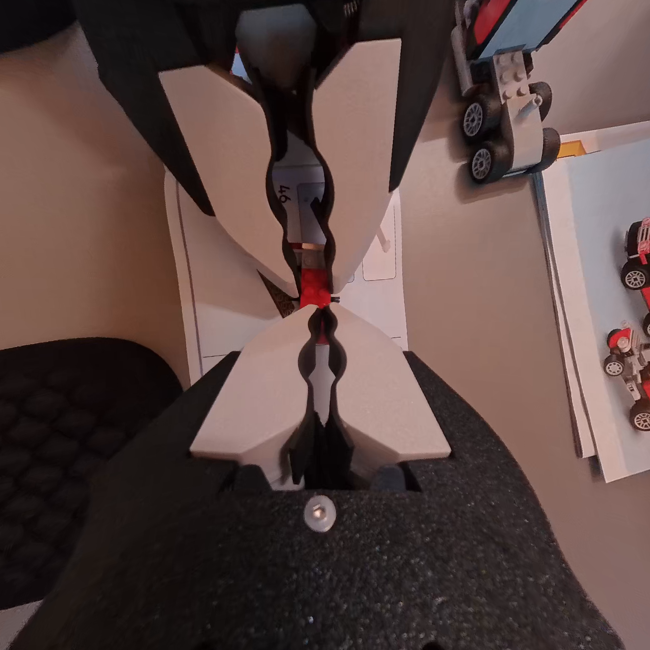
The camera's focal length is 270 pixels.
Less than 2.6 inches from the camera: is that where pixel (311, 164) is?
no
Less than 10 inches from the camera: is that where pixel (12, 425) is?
yes
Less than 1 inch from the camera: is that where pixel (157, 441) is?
no
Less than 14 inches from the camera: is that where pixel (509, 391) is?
yes
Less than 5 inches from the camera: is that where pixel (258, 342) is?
yes
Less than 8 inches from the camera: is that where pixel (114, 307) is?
yes
